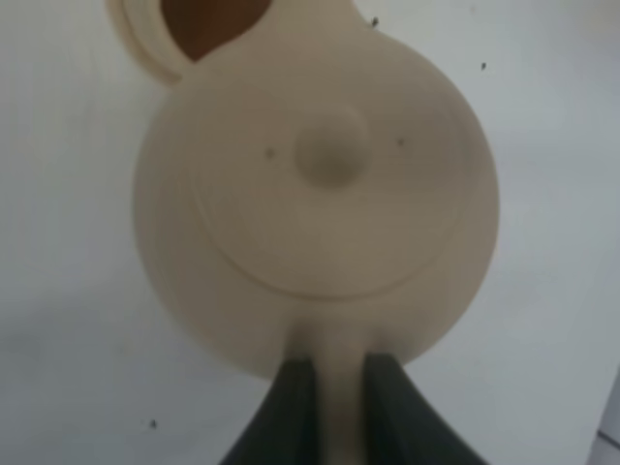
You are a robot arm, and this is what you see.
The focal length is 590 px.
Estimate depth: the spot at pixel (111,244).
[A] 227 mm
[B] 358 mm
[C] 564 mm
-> [A] 227 mm
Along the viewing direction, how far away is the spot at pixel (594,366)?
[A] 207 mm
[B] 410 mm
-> [B] 410 mm
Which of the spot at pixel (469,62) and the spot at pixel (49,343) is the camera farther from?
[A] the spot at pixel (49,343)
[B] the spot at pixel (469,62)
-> [B] the spot at pixel (469,62)
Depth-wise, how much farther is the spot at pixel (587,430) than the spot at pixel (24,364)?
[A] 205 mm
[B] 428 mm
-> [A] 205 mm
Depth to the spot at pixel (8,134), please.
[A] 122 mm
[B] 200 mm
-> [B] 200 mm
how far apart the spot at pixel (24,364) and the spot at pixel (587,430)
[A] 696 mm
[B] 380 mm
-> [B] 380 mm
